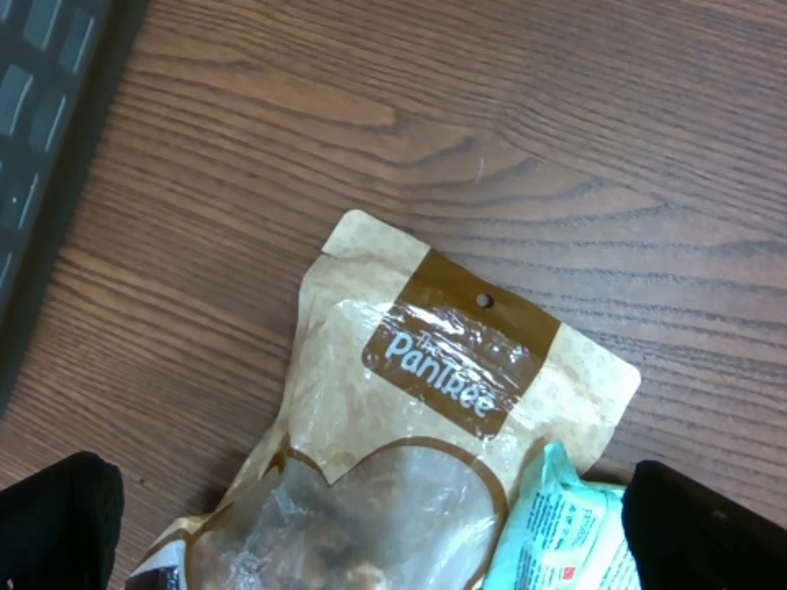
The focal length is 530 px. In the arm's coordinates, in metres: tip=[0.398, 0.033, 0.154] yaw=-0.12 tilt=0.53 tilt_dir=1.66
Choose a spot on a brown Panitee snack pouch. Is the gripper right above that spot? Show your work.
Brown Panitee snack pouch: pixel (443, 377)
Where the gripper would land: (401, 392)
Error right in the picture ≈ 0.018 m
Error up in the picture ≈ 0.007 m
Picture right, in the arm's axes = (cos(yaw), sin(yaw)) = (cos(-0.12), sin(-0.12)) = (0.993, -0.120)
Picture up, in the arm's axes = (-sin(yaw), cos(yaw)) = (0.120, 0.993)
Move = error right * picture right + error up * picture up = 0.018 * (0.993, -0.120) + 0.007 * (0.120, 0.993) = (0.019, 0.005) m
Goal = tip + move = (0.398, 0.033) + (0.019, 0.005) = (0.417, 0.038) m
Distance to move = sqrt(0.019^2 + 0.005^2) = 0.01965 m
Lined up (within 0.02 m)? 0.01965 < 0.02, so yes
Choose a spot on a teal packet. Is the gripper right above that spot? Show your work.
Teal packet: pixel (564, 551)
Where the gripper would land: (401, 392)
Error right in the picture ≈ 0.067 m
Error up in the picture ≈ -0.060 m
Picture right, in the arm's axes = (cos(yaw), sin(yaw)) = (cos(-0.12), sin(-0.12)) = (0.993, -0.120)
Picture up, in the arm's axes = (-sin(yaw), cos(yaw)) = (0.120, 0.993)
Move = error right * picture right + error up * picture up = 0.067 * (0.993, -0.120) + (-0.060) * (0.120, 0.993) = (0.059, -0.068) m
Goal = tip + move = (0.398, 0.033) + (0.059, -0.068) = (0.457, -0.035) m
Distance to move = sqrt(0.059^2 + (-0.068)^2) = 0.090 m
Lined up (within 0.02 m)? 0.090 >= 0.02, so no
